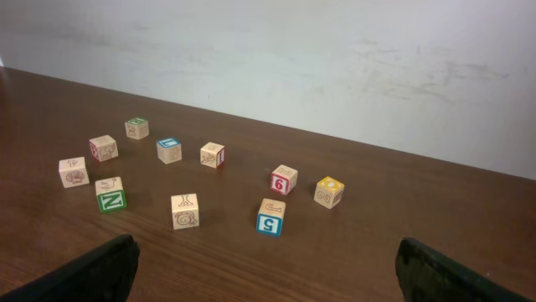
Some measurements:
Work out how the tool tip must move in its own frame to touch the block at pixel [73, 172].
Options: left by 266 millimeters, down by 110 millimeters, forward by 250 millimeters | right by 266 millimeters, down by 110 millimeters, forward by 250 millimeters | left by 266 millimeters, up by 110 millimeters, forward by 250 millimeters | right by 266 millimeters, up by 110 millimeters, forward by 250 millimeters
left by 266 millimeters, down by 110 millimeters, forward by 250 millimeters
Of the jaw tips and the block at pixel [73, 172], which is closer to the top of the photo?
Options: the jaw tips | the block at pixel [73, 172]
the block at pixel [73, 172]
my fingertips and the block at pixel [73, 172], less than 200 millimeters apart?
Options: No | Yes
No
